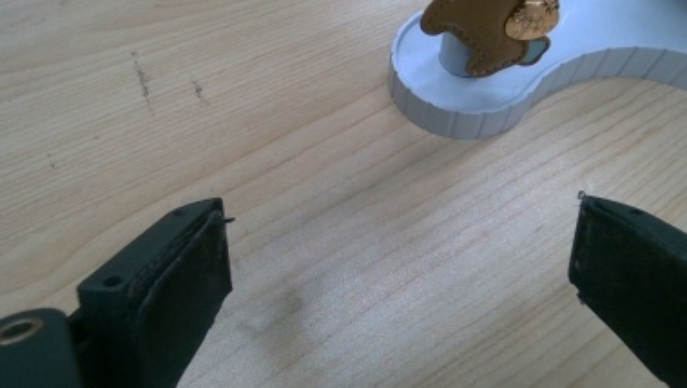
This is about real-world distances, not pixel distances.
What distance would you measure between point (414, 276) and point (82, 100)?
0.512 feet

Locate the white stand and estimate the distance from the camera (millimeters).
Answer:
(519,93), 141 millimeters

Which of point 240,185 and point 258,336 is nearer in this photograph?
point 258,336

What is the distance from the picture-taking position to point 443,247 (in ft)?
0.431

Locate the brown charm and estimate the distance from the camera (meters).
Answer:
[488, 15], 0.114 meters

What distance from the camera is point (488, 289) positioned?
0.124m

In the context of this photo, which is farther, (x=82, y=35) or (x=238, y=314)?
(x=82, y=35)

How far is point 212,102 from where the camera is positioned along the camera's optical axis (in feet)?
0.543

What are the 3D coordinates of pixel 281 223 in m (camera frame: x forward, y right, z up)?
(0.139, -0.021, -0.010)

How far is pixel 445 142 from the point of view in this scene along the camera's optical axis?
14.9cm

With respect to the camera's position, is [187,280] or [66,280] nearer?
[187,280]

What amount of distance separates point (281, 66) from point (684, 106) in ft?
0.536

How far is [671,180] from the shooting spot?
13.5 cm

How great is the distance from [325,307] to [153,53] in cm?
13.9

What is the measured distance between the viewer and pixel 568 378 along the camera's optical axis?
11.1cm

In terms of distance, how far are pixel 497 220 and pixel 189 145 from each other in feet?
0.391

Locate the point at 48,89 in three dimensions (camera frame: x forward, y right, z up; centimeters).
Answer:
(17.5, -12.8, 4.5)

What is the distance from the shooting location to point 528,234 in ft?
0.429

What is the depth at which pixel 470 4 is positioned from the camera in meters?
0.112
